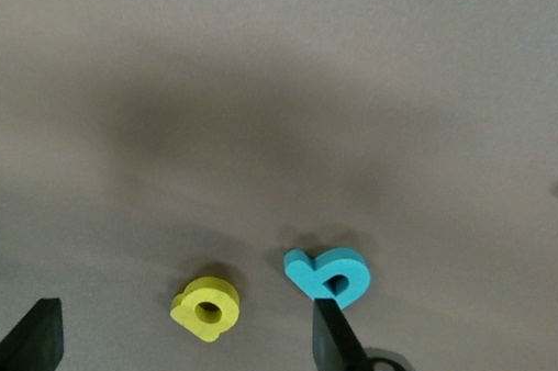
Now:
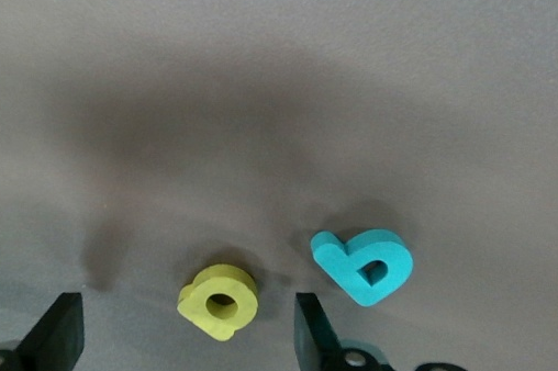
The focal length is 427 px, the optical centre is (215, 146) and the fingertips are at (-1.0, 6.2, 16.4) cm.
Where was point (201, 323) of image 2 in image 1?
[191, 326]
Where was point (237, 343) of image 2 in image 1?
[222, 343]
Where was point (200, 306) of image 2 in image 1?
[189, 312]
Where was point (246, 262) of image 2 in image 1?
[229, 275]
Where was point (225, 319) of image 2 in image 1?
[211, 324]
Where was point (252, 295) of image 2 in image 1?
[234, 303]
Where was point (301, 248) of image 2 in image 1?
[276, 263]
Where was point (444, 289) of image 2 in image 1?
[399, 299]
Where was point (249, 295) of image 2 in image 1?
[232, 303]
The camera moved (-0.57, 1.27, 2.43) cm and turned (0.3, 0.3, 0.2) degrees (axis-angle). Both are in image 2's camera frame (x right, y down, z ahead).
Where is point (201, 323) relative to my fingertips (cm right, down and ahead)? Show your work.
In image 1: (191, 326)
Lens distortion: small, but the point shifts too little to triangulate reliably
Depth by eye ≈ 15.1 cm
Right of the camera = (x - centre x) × depth / focal length = (201 - 215) × 15.1 / 427 = -0.5 cm
Down from the camera = (y - centre y) × depth / focal length = (323 - 146) × 15.1 / 427 = 6.3 cm
From the fingertips = (right, down, depth) - fingertips = (-0.5, 6.3, 15.1) - (-1.0, 6.2, 16.4) = (0.5, 0.1, -1.3) cm
Would the fingertips close on that exact spot? yes
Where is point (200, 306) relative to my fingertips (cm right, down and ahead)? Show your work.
In image 1: (189, 312)
Lens distortion: small, but the point shifts too little to triangulate reliably
Depth by eye ≈ 14.9 cm
Right of the camera = (x - centre x) × depth / focal length = (200 - 215) × 14.9 / 427 = -0.5 cm
Down from the camera = (y - centre y) × depth / focal length = (306 - 146) × 14.9 / 427 = 5.6 cm
From the fingertips = (right, down, depth) - fingertips = (-0.5, 5.6, 14.9) - (-1.0, 6.2, 16.4) = (0.5, -0.6, -1.5) cm
Would the fingertips close on that exact spot? yes
